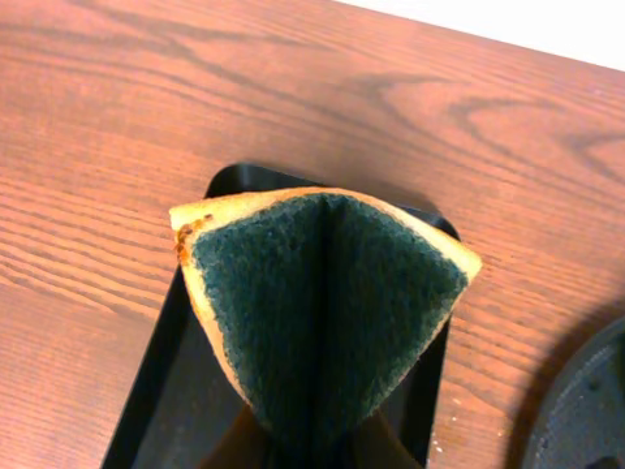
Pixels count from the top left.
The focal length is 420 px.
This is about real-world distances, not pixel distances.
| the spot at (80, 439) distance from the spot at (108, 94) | 11.1 inches |
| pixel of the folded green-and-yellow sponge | (324, 300) |
